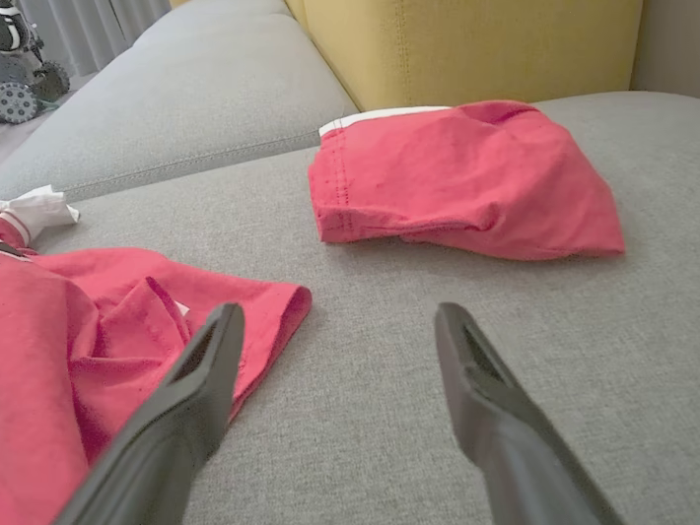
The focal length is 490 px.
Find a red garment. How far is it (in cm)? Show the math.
Location: (470, 177)
Endpoints: (309, 180), (601, 180)
Size in pixels = 601 - 309 = 292 px
True size ~ 15.3 cm
Distance = focal length * true size / size in pixels = 490 * 15.3 / 292 = 25.7 cm
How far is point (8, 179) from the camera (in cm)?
63.1
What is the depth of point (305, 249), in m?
0.285
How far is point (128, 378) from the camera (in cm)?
21.0
